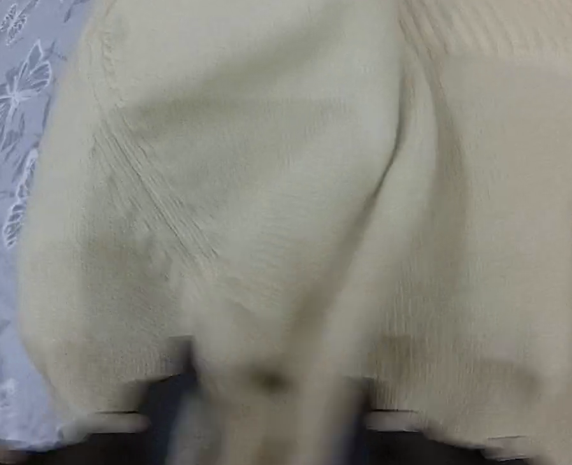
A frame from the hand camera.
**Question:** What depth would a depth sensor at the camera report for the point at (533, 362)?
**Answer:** 133 millimeters

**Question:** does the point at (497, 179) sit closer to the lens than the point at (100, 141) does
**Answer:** No

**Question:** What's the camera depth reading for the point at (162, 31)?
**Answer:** 116 millimeters

